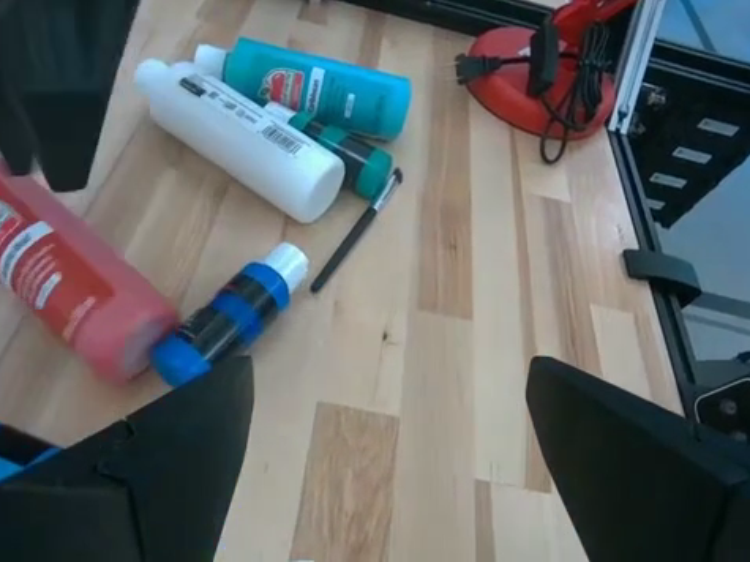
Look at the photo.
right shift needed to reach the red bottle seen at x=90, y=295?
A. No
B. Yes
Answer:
A
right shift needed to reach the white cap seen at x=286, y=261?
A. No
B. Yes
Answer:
A
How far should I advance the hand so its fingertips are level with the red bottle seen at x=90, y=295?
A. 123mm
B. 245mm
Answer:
A
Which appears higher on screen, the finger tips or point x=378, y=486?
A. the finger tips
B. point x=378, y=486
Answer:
A
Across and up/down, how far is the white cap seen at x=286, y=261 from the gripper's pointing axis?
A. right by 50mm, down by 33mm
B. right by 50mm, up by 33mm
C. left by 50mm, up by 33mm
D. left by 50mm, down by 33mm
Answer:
D
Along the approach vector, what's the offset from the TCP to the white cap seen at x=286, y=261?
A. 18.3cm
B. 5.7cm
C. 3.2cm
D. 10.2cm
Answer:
A
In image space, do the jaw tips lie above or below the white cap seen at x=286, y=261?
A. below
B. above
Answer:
A
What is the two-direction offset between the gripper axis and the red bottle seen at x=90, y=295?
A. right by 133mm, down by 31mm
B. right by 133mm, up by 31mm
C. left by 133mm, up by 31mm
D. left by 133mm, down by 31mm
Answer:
D
